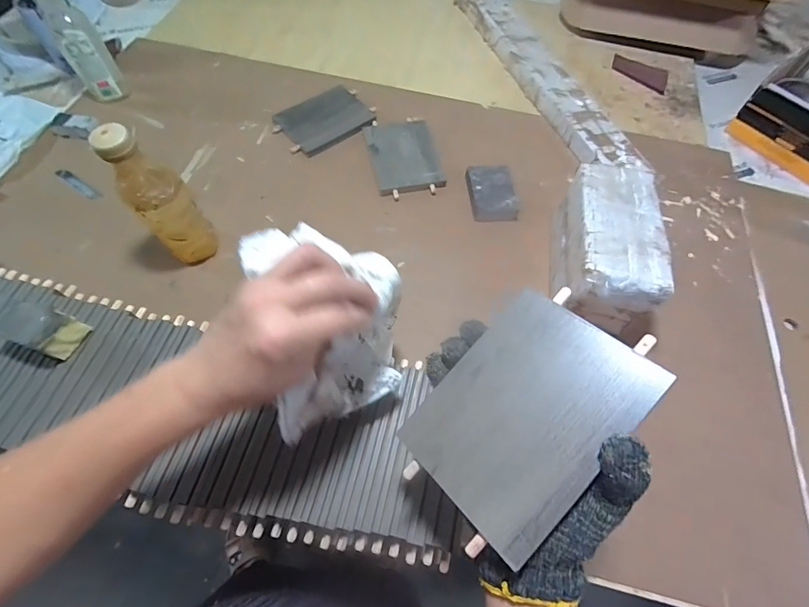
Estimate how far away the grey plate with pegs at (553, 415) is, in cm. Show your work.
Endpoints: (619, 342), (467, 521)
Physical size ≈ 16.1 cm
Size in pixels = √((619 − 467)² + (521 − 342)²) = 235 px
Focal length ≈ 400 px
Depth = focal length × physical size ÷ size in pixels = 400 × 16.1 ÷ 235 = 27.4 cm
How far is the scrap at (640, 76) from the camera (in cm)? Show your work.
Endpoints: (611, 65), (667, 83)
Physical size ≈ 12.4 cm
Size in pixels = √((667 − 611)² + (83 − 65)²) = 59 px
Depth = focal length × physical size ÷ size in pixels = 400 × 12.4 ÷ 59 = 84.1 cm
